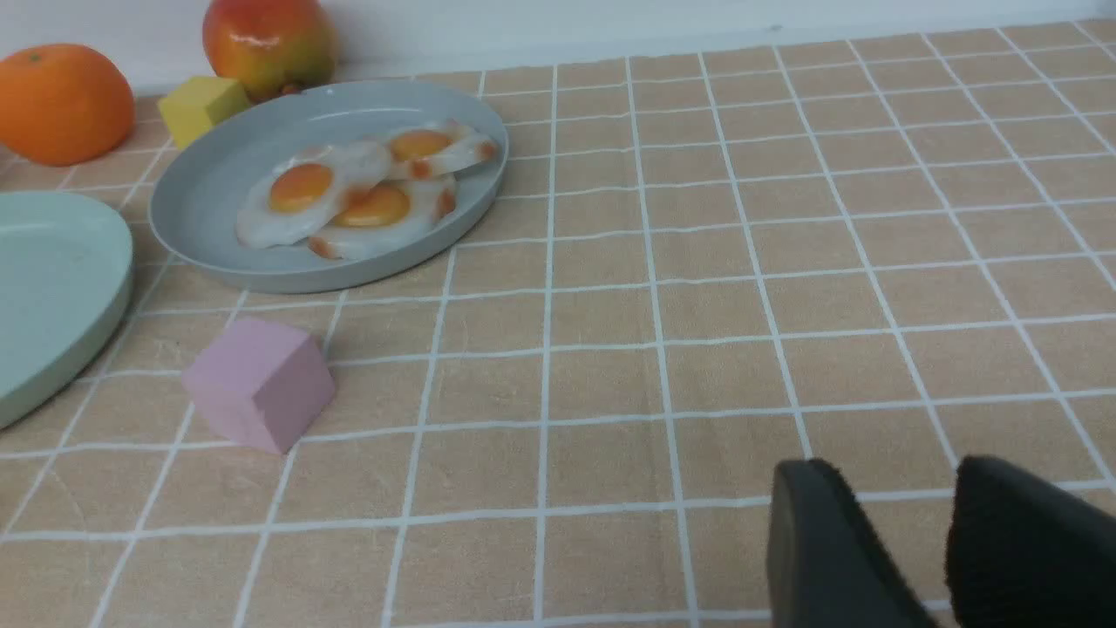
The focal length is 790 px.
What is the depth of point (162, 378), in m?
0.34
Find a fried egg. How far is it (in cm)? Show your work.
Location: (436, 149)
Opposite edges: (393, 160), (488, 137)
Size in pixels = √((488 − 393)² + (160 − 137)²) = 98 px
True size ≈ 5.3 cm
Distance from the camera = focal length × true size / size in pixels = 790 × 5.3 / 98 = 42.7 cm
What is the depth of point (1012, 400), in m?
0.29
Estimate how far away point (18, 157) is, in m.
0.50
